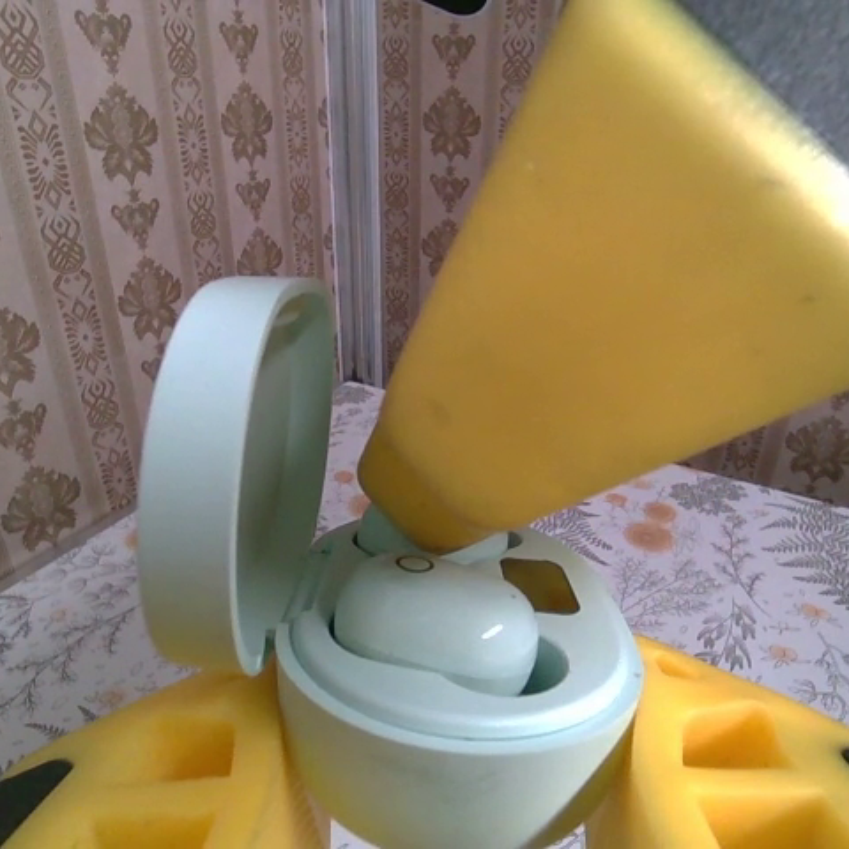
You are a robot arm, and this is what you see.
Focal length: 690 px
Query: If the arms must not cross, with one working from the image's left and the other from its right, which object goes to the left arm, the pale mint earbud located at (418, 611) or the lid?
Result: the lid
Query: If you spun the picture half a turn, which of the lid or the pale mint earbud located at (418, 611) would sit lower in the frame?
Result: the lid
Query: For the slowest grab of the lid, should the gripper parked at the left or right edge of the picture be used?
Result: right
